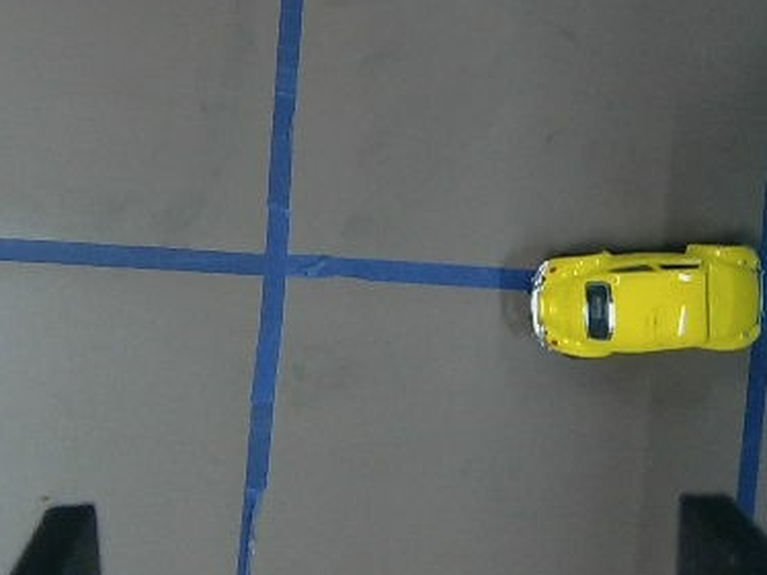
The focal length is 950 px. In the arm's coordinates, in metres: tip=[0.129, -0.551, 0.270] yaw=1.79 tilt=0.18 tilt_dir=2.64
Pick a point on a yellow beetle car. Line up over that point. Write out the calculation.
Yellow beetle car: pixel (601, 304)
Spot straight below the gripper: (269, 319)
Gap right in the picture ≈ 0.144 m
Gap up in the picture ≈ 0.006 m
Picture right, in the arm's axes = (cos(yaw), sin(yaw)) = (cos(1.79), sin(1.79)) = (-0.217, 0.976)
Picture up, in the arm's axes = (-sin(yaw), cos(yaw)) = (-0.976, -0.217)
Move = gap right * picture right + gap up * picture up = 0.144 * (-0.217, 0.976) + 0.006 * (-0.976, -0.217) = (-0.037, 0.139) m
Goal = tip + move = (0.129, -0.551) + (-0.037, 0.139) = (0.092, -0.412) m
Length of the move = sqrt((-0.037)^2 + 0.139^2) = 0.144 m
Lined up already (within 0.02 m)? 0.144 >= 0.02, so no
